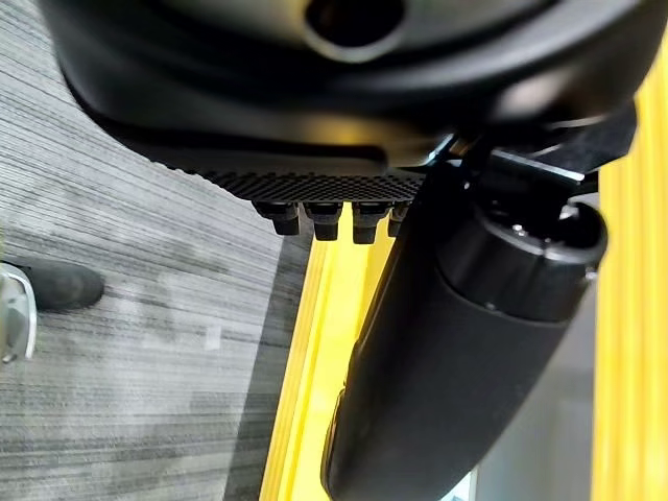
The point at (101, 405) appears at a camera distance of 473 mm.
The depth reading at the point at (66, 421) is 447 mm.
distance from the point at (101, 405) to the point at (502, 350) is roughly 602 mm
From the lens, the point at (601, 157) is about 56 mm away.
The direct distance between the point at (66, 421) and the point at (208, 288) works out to 264 mm.
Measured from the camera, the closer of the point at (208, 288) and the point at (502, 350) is the point at (502, 350).
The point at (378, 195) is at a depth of 96 mm.
